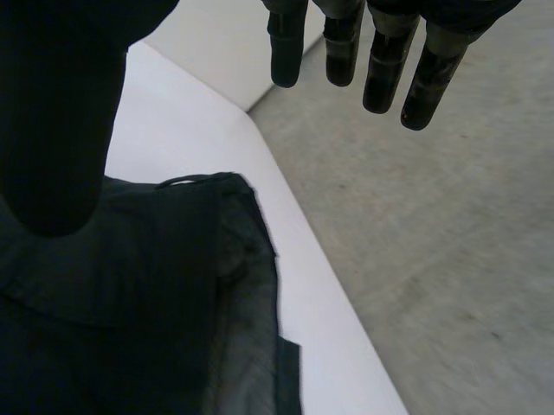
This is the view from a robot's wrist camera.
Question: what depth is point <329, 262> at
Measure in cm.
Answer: 64.8cm

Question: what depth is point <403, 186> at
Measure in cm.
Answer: 60.1cm

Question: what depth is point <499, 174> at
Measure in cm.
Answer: 51.4cm

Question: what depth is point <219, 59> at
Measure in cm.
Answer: 75.7cm

